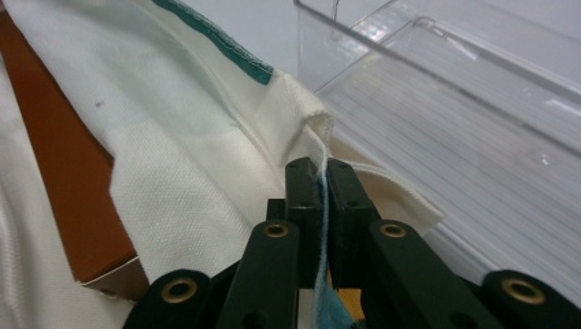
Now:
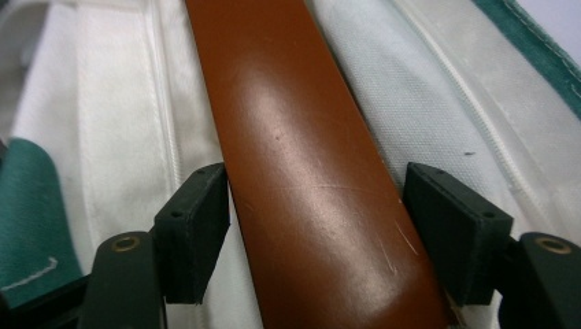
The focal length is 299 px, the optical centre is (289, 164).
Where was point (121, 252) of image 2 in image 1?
on the gripper
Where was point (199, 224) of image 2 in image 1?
on the gripper
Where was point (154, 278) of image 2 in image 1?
on the gripper
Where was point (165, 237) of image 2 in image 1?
on the gripper
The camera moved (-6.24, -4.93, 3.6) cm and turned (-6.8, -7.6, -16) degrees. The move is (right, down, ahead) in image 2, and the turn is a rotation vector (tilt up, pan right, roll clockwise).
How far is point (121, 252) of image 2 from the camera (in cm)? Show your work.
Match in image 1: it moves with the camera, so can't triangulate
Estimated depth ~ 5.8 cm
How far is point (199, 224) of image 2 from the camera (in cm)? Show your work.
Match in image 1: it moves with the camera, so can't triangulate
Estimated depth ~ 6.8 cm
